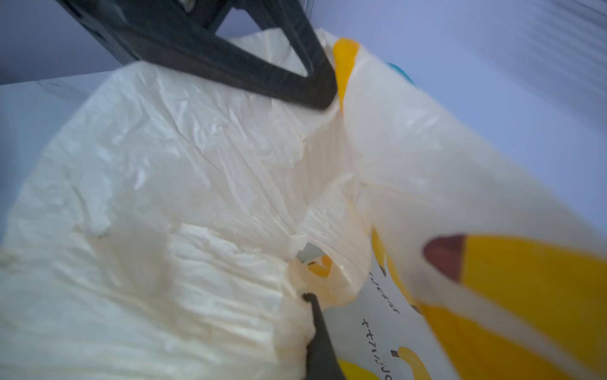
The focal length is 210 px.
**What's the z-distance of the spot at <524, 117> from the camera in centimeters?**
About 37.6 cm

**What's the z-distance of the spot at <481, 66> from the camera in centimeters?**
About 39.6 cm

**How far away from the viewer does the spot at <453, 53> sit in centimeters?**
About 42.3 cm

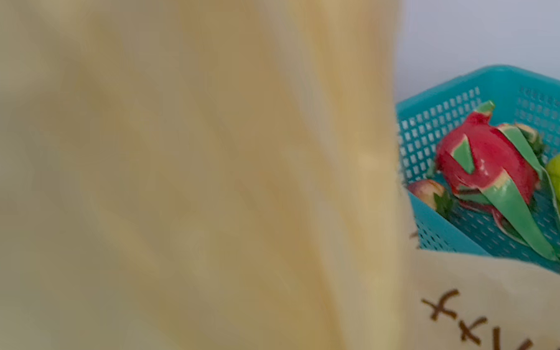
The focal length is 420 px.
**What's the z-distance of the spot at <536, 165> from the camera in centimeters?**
About 36.7 cm

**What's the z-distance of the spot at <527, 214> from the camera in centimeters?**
About 35.7 cm

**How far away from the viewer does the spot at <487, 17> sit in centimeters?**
About 48.6 cm

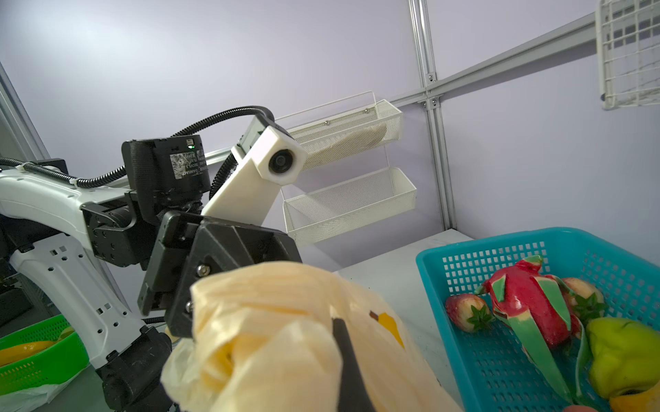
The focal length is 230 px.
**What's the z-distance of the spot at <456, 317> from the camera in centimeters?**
About 37.8 cm

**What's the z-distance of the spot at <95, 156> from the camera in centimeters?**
About 58.2 cm

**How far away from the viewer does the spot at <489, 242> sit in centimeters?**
About 42.3 cm

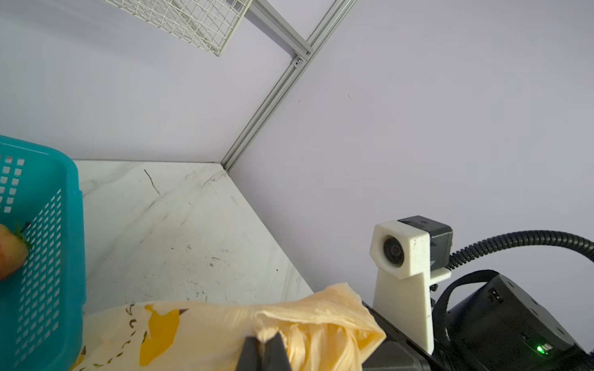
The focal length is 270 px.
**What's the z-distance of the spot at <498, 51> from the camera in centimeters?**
About 60.7 cm

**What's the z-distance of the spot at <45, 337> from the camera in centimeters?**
About 22.0 cm

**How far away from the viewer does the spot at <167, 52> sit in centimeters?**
About 46.8 cm

